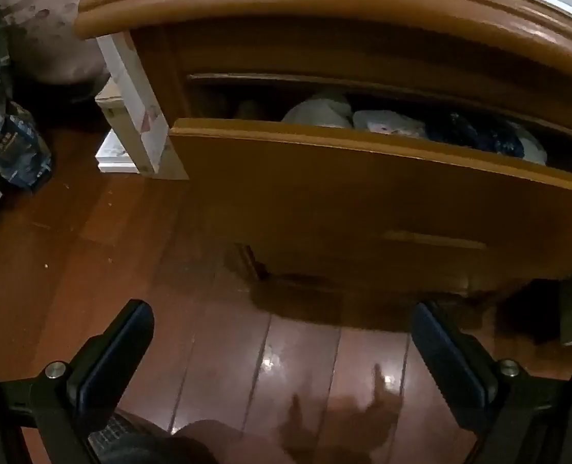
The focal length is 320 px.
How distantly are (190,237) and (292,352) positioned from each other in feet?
0.946

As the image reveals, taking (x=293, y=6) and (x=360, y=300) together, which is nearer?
(x=293, y=6)

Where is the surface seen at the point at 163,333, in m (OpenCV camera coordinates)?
(-0.212, 0.180, 0.503)

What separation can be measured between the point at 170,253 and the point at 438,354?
0.557 m

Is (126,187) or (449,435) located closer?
(449,435)

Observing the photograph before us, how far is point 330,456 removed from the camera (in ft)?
1.296

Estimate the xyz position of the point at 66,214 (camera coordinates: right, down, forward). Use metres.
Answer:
(-0.541, -0.035, 0.644)

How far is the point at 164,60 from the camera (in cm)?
19.0

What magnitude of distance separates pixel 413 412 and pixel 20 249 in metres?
0.935

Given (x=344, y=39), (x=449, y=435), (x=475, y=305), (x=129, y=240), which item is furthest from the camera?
(x=129, y=240)

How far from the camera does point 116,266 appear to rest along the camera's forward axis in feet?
1.870

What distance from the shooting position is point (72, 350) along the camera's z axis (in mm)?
485

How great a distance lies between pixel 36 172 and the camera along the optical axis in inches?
26.45

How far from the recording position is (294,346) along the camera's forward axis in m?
0.483

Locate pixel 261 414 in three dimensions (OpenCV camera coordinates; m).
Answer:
(-0.037, 0.286, 0.434)

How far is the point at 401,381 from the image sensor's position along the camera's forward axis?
17.24 inches

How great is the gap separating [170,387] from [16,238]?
0.604 metres

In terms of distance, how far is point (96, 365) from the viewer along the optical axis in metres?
0.070

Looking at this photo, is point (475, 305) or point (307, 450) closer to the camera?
point (307, 450)

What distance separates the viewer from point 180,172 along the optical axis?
0.640 m

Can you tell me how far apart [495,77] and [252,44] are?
0.160m

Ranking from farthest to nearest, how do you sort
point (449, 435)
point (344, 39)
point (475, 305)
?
point (475, 305)
point (449, 435)
point (344, 39)

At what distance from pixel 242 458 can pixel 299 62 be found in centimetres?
52.1
